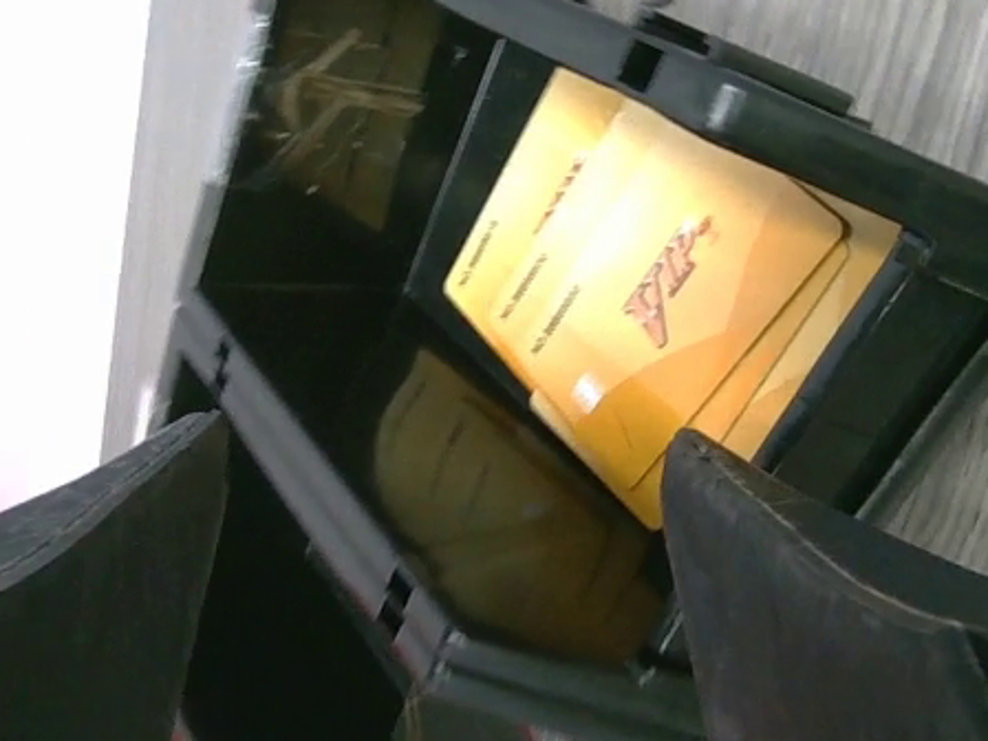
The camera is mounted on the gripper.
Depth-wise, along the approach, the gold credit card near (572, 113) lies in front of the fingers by 11.7 centimetres.
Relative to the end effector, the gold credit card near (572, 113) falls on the right.
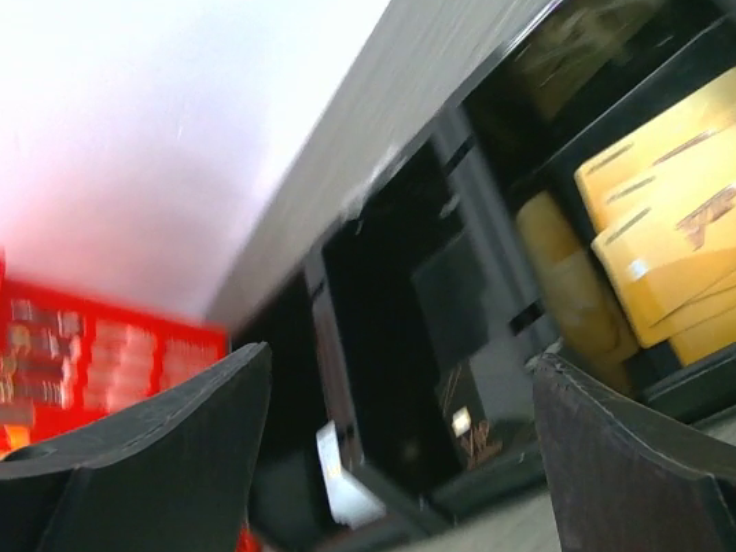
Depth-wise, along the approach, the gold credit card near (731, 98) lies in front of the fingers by 13.8 centimetres.
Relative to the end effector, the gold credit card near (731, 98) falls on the right.
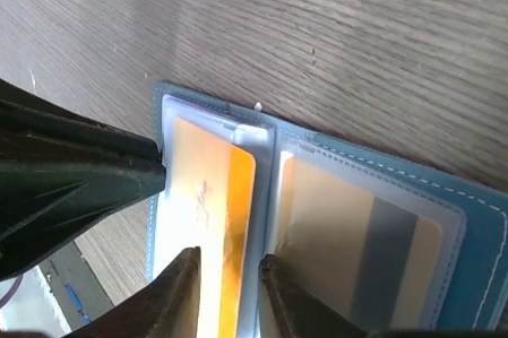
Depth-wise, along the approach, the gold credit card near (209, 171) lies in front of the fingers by 2.7 centimetres.
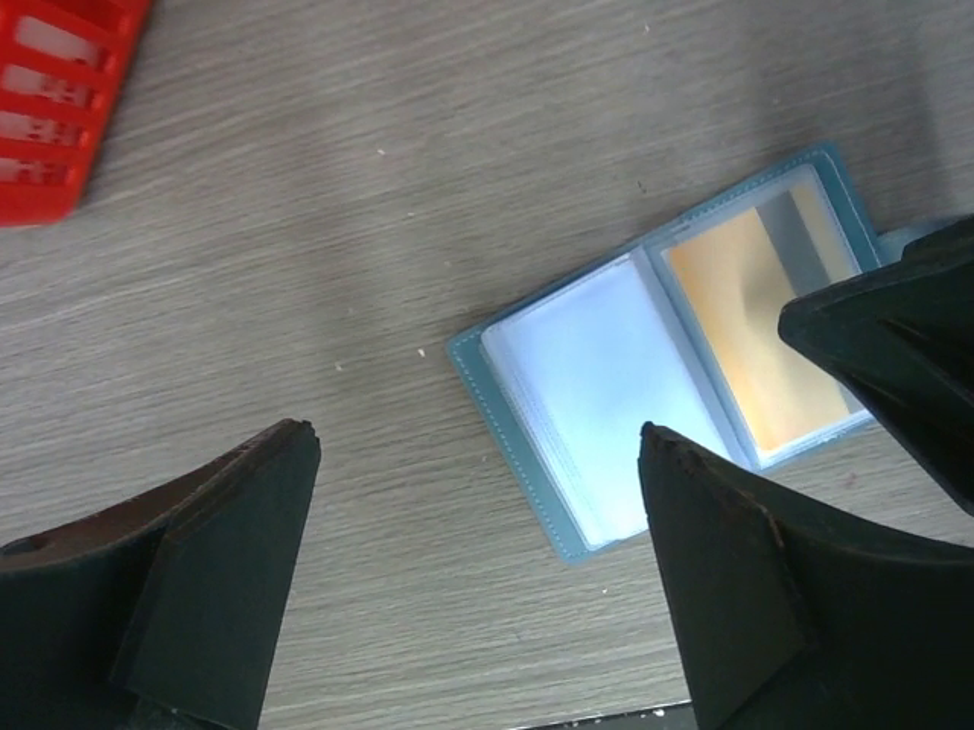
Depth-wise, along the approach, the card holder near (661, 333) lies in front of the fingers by 6.8 centimetres.
